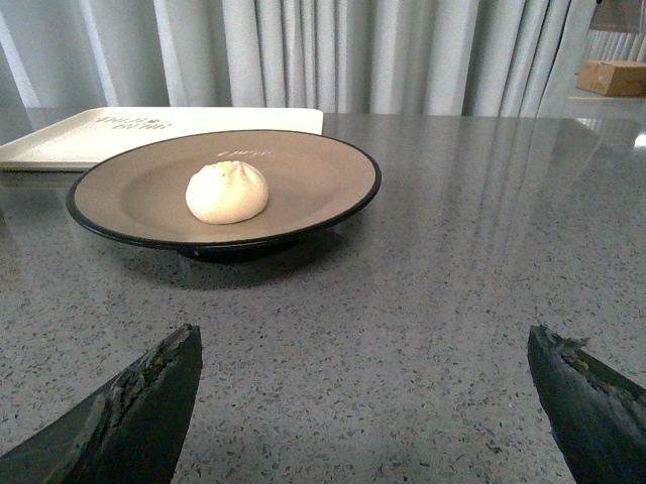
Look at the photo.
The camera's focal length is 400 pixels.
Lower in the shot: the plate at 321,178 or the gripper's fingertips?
The gripper's fingertips
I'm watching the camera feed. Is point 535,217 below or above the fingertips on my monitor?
Above
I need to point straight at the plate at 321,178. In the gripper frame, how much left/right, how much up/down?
Left 1.0 centimeters, down 5.2 centimeters
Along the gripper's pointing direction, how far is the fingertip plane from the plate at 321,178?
Approximately 25.1 centimeters
